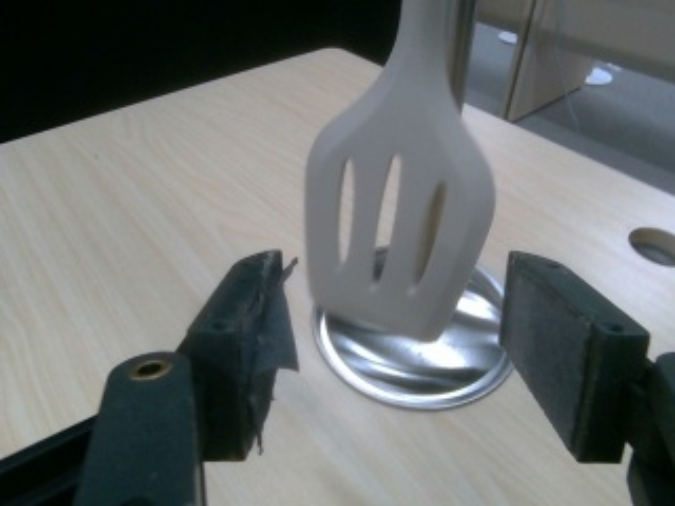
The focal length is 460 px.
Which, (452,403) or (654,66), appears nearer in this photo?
(452,403)

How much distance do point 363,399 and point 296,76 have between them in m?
0.484

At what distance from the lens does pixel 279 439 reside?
26.6 cm

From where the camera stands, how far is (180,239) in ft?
1.291

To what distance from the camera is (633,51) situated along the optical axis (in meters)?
1.502

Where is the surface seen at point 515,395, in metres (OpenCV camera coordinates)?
(0.111, 0.089, 0.281)

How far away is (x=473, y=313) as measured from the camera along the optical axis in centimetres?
32.0

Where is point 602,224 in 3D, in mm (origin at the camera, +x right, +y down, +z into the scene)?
(235, -25, 397)

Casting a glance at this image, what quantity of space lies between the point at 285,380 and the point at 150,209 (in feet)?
0.734

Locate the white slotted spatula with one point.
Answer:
[401, 226]

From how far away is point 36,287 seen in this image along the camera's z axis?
357 mm

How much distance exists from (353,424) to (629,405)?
219 millimetres

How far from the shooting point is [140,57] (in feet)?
1.953

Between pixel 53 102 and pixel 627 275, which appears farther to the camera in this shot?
pixel 53 102

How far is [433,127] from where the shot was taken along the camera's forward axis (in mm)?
147

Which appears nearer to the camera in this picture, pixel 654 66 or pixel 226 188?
pixel 226 188

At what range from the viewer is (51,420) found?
0.914ft

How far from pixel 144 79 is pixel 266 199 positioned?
315 mm
